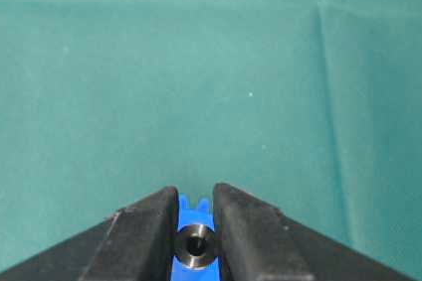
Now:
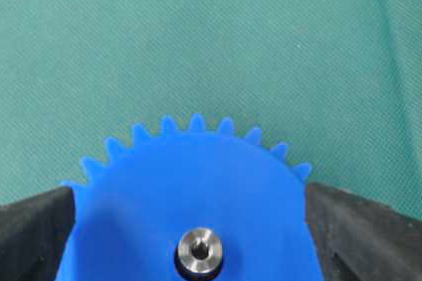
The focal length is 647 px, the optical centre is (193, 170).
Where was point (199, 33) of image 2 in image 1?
[187, 134]
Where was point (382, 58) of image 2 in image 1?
[327, 157]
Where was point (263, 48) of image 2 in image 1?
[235, 147]
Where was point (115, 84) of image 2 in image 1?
[122, 172]
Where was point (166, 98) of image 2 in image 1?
[160, 184]
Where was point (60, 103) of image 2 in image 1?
[79, 185]
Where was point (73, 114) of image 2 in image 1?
[88, 194]
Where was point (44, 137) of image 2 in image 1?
[65, 210]
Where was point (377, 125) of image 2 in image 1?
[321, 209]
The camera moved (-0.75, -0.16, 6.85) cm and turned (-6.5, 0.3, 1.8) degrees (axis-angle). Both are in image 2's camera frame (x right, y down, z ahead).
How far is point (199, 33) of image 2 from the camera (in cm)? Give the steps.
Match in image 1: (187, 134)
Lens distortion: small
With the camera's turn undone = (187, 134) rotated by (6.5, -0.3, -1.8) degrees = (181, 60)
Shift in y = 60 - 33 = 27 px
Pixels from centre = 60 - 170 = -110 px
Depth = (focal length * move down - pixels from centre * move ahead) / shift = (647 * (-0.16) - (-110) * 6.85) / 27 = (-103.52 - (-753.5)) / 27 = 649.98 / 27 = 24.1 cm
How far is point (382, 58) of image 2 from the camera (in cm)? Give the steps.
Match in image 1: (327, 157)
Lens distortion: small
With the camera's turn undone = (327, 157) rotated by (6.5, -0.3, -1.8) degrees = (323, 79)
Shift in x = 323 - 382 = -59 px
Pixels from centre = 323 - 193 = 130 px
Depth = (focal length * move right - pixels from centre * move ahead) / shift = (647 * (-0.75) - 130 * 6.85) / (-59) = (-485.25 - 890.5) / (-59) = -1375.75 / (-59) = 23.3 cm
